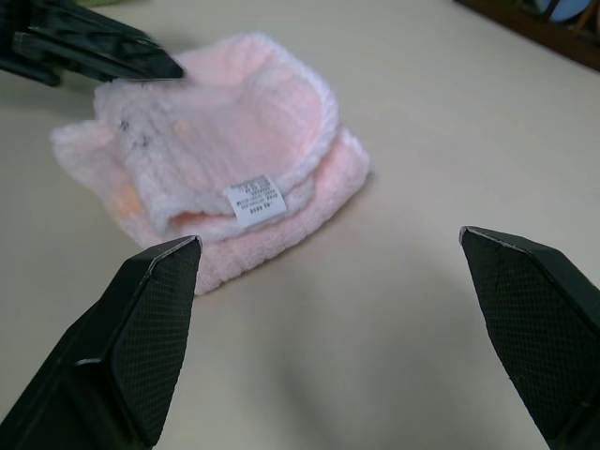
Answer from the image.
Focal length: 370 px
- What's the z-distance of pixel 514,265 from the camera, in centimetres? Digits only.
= 7.9
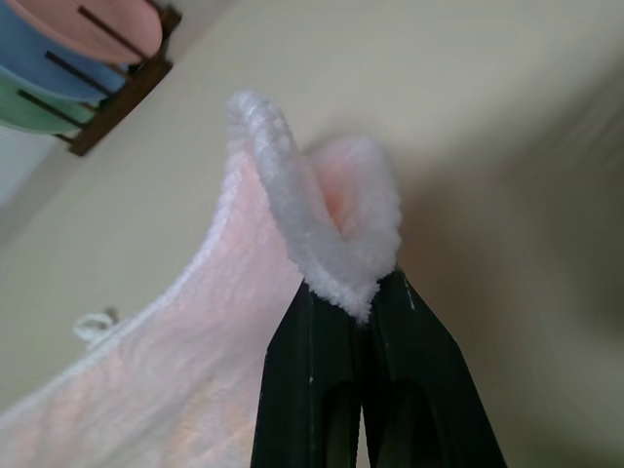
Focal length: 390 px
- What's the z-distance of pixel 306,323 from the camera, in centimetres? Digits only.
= 6.4
